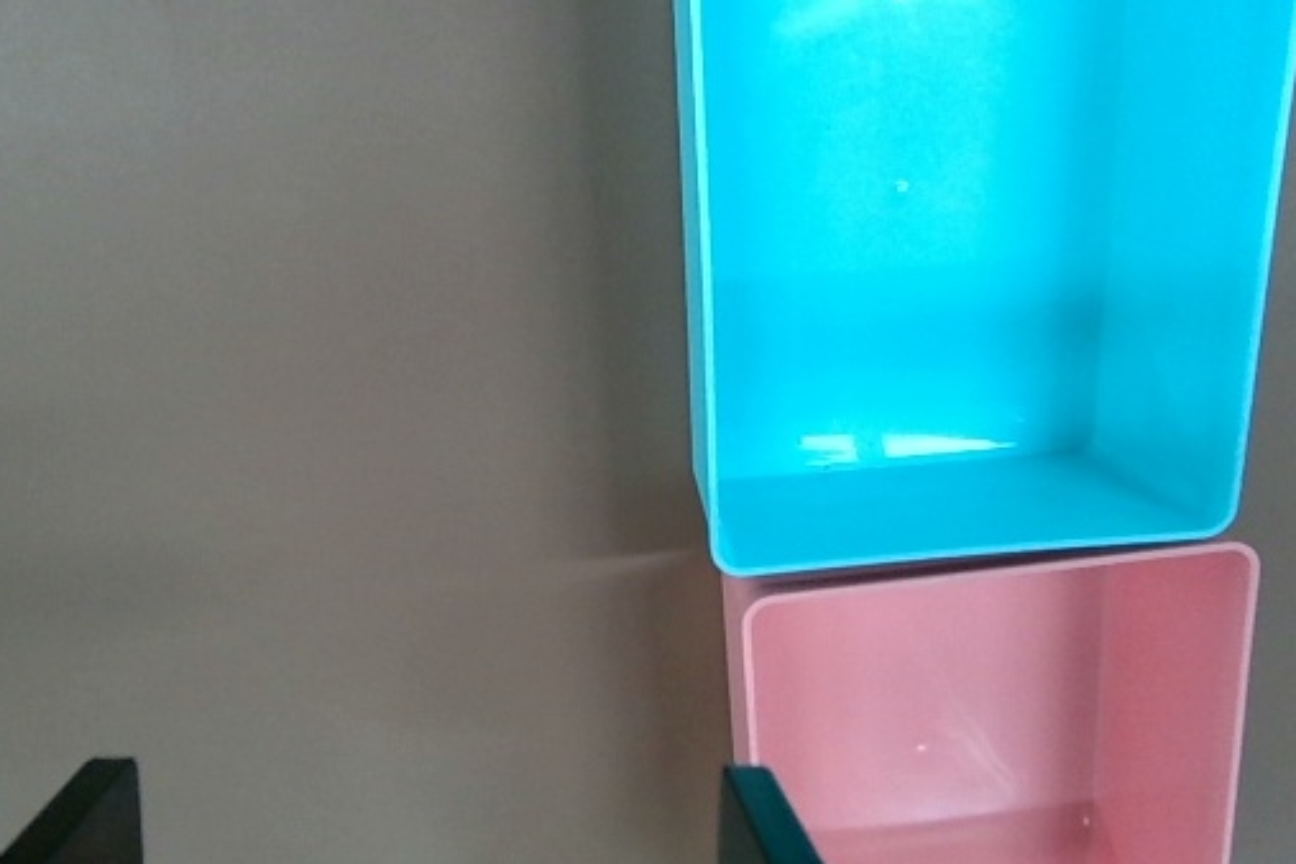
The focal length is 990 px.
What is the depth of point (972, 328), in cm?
51.9
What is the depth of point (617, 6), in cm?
47.4
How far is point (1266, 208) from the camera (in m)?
0.407
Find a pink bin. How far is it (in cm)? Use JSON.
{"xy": [1000, 742], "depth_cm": 58.6}
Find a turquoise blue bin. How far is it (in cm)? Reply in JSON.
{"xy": [990, 47], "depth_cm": 48.0}
